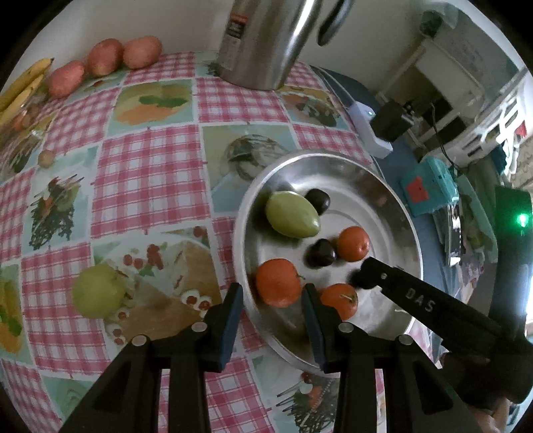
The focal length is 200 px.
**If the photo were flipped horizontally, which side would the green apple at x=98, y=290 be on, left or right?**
right

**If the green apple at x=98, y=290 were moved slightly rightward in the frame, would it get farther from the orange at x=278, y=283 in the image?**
no

